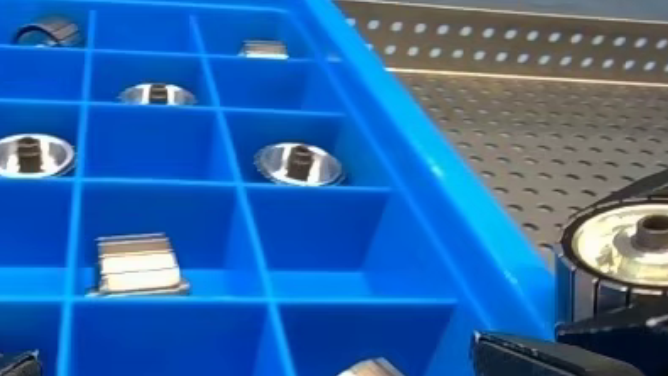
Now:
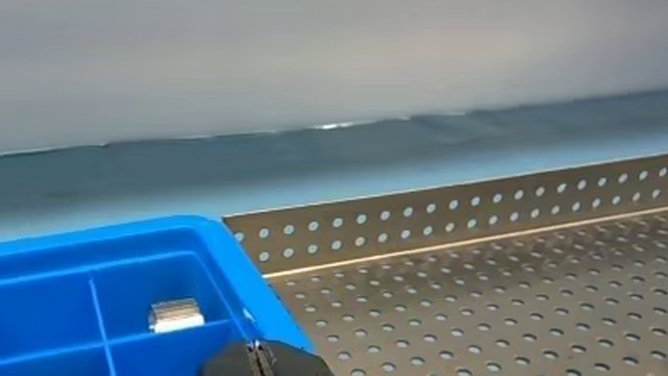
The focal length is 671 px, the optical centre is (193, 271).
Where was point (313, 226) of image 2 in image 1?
[396, 26]
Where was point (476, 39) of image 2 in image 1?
out of view
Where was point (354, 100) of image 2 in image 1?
out of view
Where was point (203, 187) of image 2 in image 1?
out of view
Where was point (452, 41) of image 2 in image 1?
out of view
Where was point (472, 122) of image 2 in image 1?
out of view
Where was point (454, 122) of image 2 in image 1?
out of view
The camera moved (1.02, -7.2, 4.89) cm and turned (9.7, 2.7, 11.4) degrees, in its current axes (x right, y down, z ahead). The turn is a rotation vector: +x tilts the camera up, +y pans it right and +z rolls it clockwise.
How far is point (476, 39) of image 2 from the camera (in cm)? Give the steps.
Match in image 1: out of view, so can't triangulate
Depth by eye ≈ 59.5 cm
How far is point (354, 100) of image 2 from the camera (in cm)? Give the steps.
Match in image 1: out of view, so can't triangulate
Depth by eye ≈ 60.5 cm
